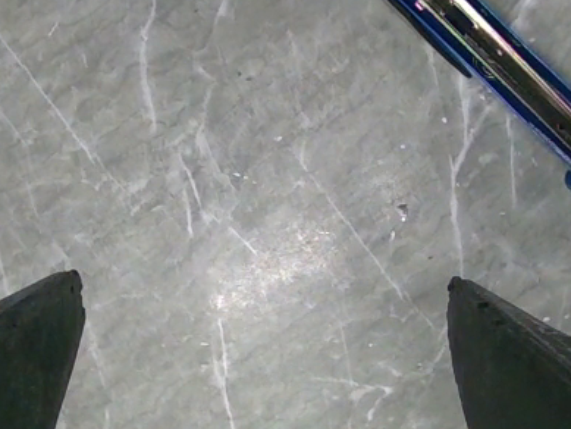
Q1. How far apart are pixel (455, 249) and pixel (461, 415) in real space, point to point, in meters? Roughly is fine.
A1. 0.10 m.

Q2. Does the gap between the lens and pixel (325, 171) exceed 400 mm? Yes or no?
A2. No.

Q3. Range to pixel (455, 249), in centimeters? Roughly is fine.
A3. 32 cm.

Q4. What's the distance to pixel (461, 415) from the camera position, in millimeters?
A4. 360 mm.

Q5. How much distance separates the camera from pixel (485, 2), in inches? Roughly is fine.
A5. 11 in.

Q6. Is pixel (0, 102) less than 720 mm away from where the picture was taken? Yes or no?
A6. Yes.

